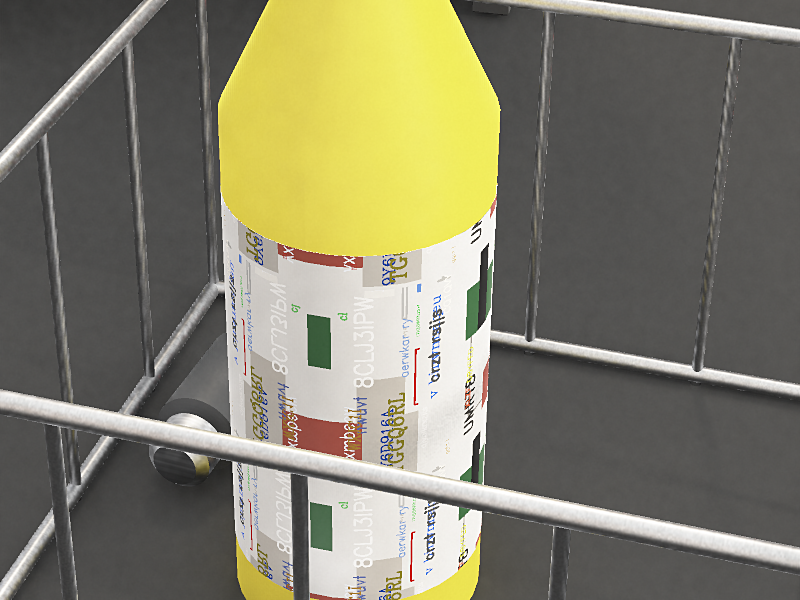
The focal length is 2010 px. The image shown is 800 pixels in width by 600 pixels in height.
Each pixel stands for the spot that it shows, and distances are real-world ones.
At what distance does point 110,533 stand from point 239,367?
8.6 centimetres

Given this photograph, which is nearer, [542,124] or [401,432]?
[401,432]

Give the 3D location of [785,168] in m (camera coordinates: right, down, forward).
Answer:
(0.131, -0.045, 0.684)

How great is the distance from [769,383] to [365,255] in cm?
18.9

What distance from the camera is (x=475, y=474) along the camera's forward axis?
18.91 inches

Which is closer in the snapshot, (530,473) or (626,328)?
(530,473)

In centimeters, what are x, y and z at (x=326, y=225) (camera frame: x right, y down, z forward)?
(-1.5, -1.6, 42.1)

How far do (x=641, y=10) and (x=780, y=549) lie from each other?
0.695 feet

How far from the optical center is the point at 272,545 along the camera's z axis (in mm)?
478

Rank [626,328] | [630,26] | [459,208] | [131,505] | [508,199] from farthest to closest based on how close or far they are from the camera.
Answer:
[630,26] > [508,199] > [626,328] > [131,505] > [459,208]

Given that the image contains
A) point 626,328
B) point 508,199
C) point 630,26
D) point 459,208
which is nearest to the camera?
point 459,208

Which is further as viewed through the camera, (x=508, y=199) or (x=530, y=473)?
(x=508, y=199)

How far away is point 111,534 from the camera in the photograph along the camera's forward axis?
0.522 meters

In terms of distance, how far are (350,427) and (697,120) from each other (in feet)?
0.986

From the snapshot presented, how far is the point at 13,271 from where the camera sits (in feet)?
2.048

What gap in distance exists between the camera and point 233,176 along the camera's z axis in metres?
0.431

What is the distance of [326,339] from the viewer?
43.7 cm

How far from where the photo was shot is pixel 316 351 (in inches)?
17.30

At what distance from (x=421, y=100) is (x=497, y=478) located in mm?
158

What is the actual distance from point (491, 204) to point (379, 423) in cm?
5.5

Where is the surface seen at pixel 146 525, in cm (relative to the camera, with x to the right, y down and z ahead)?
(-6.6, 5.9, 52.5)

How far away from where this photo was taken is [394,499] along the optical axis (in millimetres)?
463

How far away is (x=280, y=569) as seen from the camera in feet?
1.578
